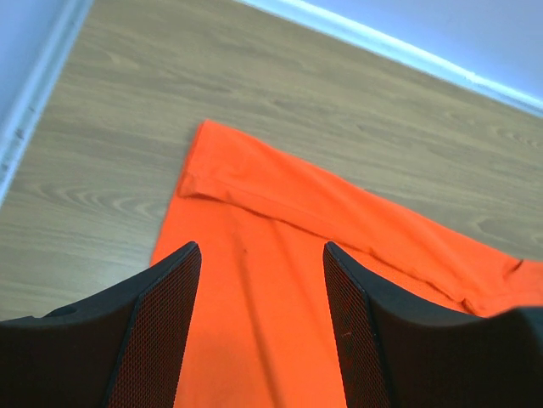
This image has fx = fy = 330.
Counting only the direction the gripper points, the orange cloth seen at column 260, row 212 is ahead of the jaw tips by 5.6 in.
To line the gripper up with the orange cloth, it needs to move 0.3 in left.
